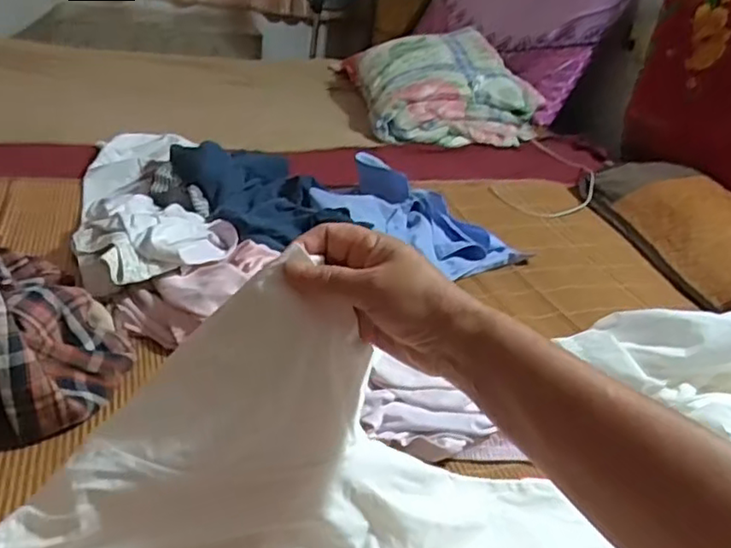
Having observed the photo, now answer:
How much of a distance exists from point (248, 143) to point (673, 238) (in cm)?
90.8

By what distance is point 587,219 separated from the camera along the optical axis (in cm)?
126.3

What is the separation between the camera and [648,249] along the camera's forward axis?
117.9 centimetres

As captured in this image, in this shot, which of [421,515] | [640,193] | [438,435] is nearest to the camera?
[421,515]

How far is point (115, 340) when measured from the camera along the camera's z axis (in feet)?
2.29

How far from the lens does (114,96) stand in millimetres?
1658

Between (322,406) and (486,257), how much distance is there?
697 mm

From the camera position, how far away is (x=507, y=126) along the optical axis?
162.4 cm

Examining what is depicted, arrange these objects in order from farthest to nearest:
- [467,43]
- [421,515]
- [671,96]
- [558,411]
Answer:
[467,43], [671,96], [421,515], [558,411]

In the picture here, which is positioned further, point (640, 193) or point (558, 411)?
point (640, 193)

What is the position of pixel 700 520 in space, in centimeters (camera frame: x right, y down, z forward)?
(16.0, 11.8, 30.7)

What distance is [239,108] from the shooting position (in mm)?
1699

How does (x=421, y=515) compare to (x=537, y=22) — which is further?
(x=537, y=22)

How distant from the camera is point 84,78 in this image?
5.575 ft

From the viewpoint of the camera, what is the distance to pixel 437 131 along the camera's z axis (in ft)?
5.04

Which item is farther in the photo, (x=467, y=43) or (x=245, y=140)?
(x=467, y=43)

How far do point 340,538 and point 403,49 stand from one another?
1.53m

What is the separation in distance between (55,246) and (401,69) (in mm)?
997

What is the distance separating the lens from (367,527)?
1.523 feet

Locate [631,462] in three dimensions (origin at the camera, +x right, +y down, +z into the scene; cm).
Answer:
(13.7, 9.7, 33.2)

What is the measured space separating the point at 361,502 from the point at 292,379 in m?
0.11

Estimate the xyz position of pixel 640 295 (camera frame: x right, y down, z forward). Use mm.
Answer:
(436, 34, 1017)

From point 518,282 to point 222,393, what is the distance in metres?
0.76
